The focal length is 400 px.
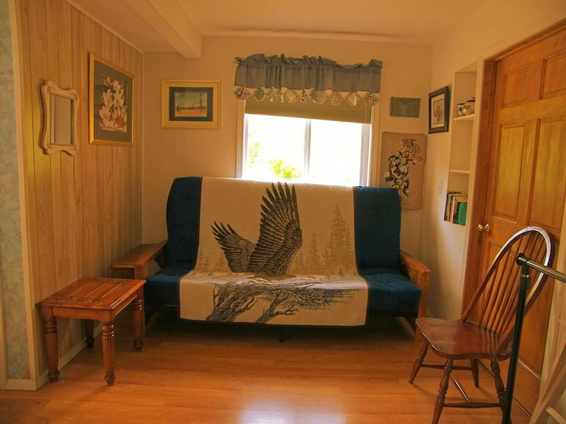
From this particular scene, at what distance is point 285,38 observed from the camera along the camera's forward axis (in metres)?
3.45

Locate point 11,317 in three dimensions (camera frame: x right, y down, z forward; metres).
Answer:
(-1.44, 0.56, 2.14)

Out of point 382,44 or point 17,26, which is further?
point 382,44

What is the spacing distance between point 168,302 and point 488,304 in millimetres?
2048

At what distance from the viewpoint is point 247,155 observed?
3.65 metres

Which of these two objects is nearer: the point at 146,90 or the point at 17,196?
the point at 17,196

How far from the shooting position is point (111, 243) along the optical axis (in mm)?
3049

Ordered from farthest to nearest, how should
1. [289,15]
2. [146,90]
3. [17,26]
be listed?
[146,90] > [289,15] > [17,26]

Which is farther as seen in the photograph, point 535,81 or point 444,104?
point 444,104

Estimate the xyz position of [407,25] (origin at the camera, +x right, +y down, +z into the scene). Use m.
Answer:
(0.96, -1.44, 3.12)

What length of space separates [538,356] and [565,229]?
26.7 inches

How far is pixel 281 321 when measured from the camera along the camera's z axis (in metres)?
2.78

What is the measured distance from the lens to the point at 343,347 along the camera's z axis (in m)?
2.86

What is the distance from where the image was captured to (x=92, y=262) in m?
2.76

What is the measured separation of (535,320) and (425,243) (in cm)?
151

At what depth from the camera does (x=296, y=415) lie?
6.79 feet

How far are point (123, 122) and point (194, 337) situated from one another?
5.70ft

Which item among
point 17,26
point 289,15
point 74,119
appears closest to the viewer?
point 17,26

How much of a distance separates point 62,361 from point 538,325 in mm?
2677

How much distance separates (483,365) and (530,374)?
54 centimetres

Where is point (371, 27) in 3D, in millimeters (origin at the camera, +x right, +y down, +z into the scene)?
(704, -1462, 3191)

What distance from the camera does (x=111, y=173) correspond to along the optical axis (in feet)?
9.81

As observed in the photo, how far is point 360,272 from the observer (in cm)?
321
